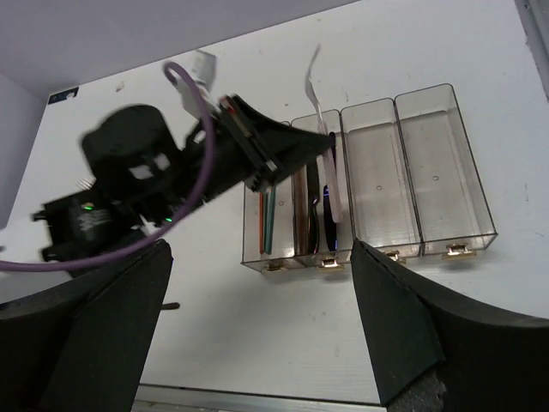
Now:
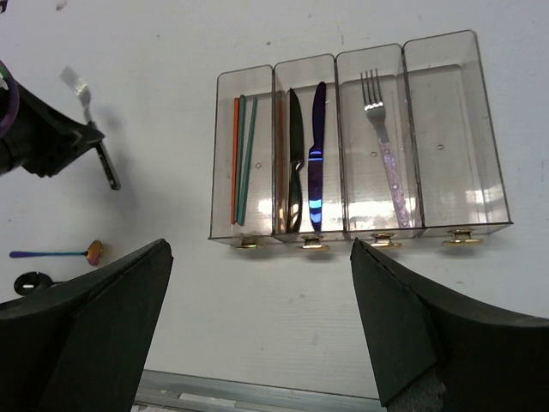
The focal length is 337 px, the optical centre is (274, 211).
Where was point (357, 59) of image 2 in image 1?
[358, 112]
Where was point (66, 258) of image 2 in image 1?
hidden
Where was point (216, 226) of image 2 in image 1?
[247, 253]
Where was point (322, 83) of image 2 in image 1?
[331, 133]
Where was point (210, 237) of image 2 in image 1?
[242, 261]
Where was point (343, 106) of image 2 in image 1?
[350, 150]
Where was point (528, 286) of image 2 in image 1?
[526, 293]
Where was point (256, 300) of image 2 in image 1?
[283, 319]
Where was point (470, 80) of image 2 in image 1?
[455, 122]
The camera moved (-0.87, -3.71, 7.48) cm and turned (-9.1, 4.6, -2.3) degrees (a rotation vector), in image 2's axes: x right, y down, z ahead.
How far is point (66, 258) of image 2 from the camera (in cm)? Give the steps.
Match in image 1: hidden, so can't triangulate
Estimated depth ≈ 52.7 cm
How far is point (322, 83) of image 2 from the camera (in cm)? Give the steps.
Match in image 1: (331, 133)
Lens distortion: small
Corrected for the turn = (331, 133) rotated by (9.1, -4.6, 2.3) degrees = (310, 77)
Shift in x = 310 - 322 = -12 px
Pixels from centre = 310 - 274 = 36 px
Depth = (focal length * move right - pixels from centre * move ahead) / shift = (337 * (-0.87) - 36 * 7.48) / (-12) = (-293.19 - 269.28) / (-12) = -562.47 / (-12) = 46.9 cm
